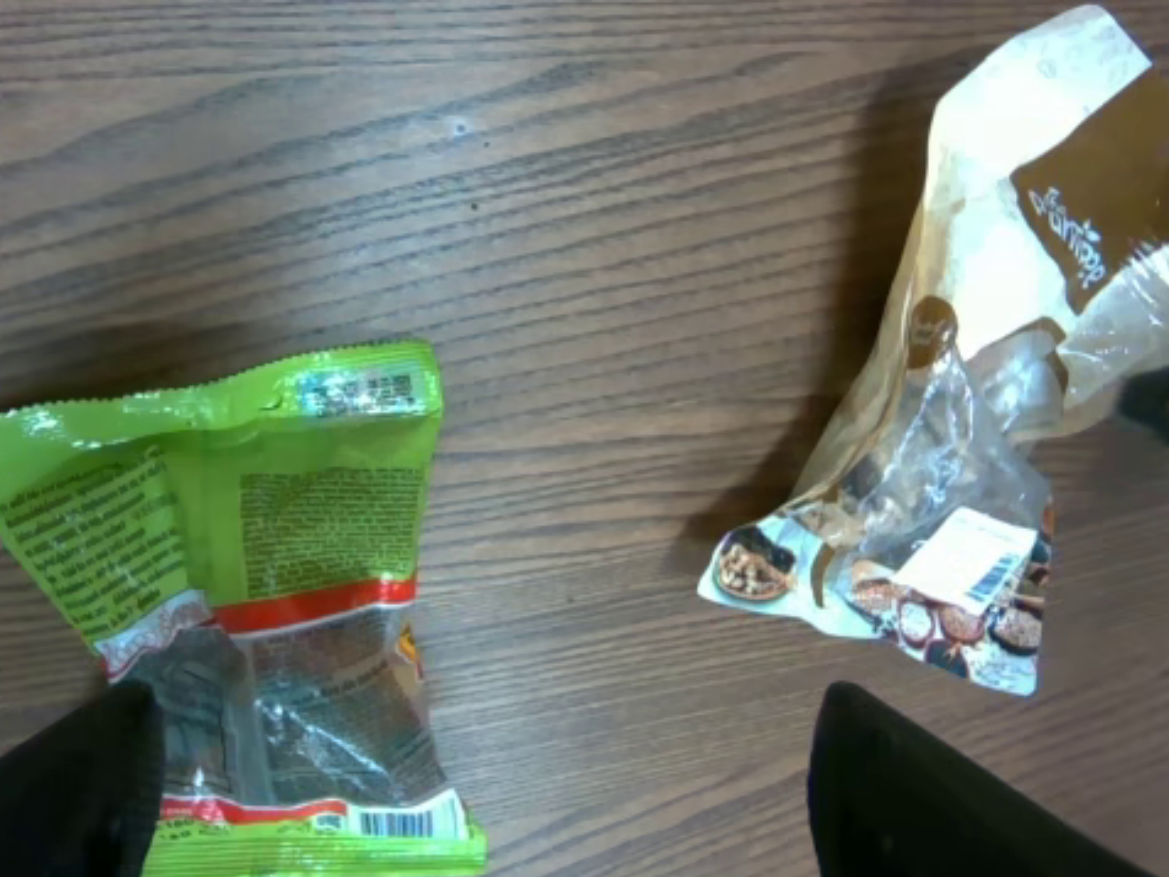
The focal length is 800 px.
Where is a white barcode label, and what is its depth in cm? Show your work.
Location: (973, 553)
Endpoints: (933, 599), (1003, 523)
Size in the image = sqrt((1003 - 933)^2 + (599 - 523)^2) = 103 px
Actual size ≈ 3.7 cm
Distance from the camera = focal length * actual size / size in the image = 800 * 3.7 / 103 = 28.7 cm
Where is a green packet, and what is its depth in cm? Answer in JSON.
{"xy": [205, 512], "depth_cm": 23.5}
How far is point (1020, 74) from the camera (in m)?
0.256
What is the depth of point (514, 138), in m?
0.263
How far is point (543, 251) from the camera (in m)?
0.273
